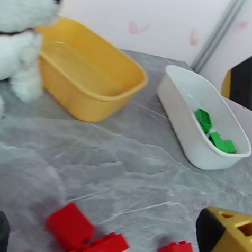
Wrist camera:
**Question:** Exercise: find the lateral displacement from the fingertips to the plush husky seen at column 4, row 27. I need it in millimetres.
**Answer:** left 107

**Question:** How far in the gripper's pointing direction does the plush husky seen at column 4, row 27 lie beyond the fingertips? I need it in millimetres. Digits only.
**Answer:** 168

